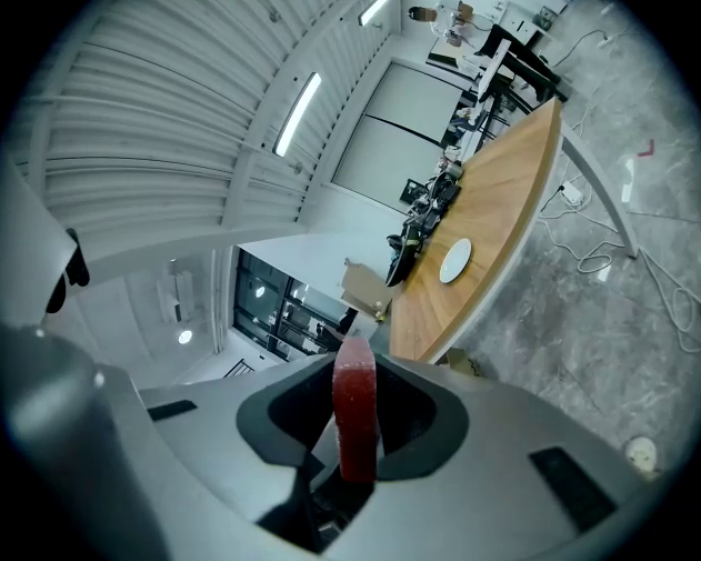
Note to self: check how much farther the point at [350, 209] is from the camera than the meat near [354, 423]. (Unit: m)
Approximately 3.26 meters
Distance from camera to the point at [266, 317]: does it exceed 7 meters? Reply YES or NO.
NO
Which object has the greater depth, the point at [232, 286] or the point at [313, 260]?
The point at [232, 286]
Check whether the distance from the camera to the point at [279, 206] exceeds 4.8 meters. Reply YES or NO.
NO
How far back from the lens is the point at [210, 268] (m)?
Approximately 3.88 meters
